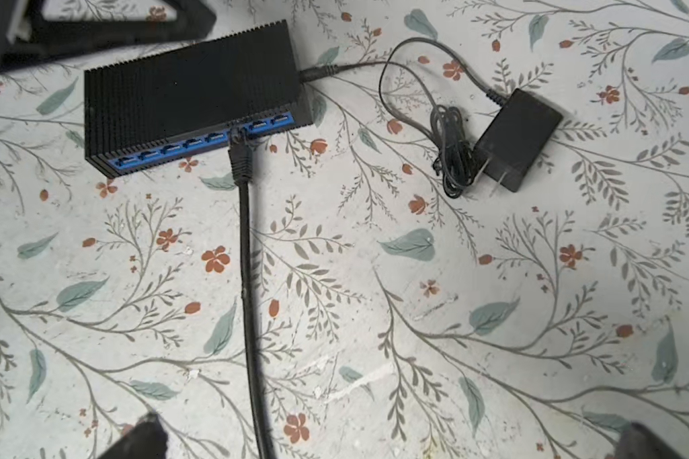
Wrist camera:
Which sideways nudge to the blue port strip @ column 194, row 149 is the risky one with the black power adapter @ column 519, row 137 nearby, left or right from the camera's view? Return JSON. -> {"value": "right"}
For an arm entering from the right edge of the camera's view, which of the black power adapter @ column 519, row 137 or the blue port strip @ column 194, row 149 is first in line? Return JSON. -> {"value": "the black power adapter"}
